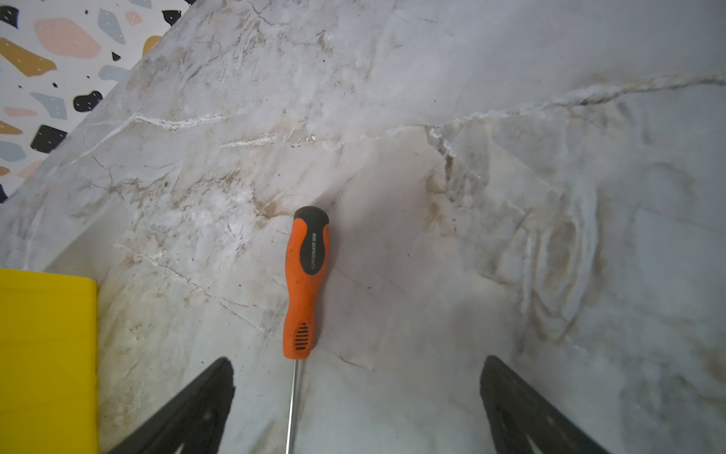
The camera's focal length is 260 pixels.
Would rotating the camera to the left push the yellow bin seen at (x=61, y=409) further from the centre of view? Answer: no
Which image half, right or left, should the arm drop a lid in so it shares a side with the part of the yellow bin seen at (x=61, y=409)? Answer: left
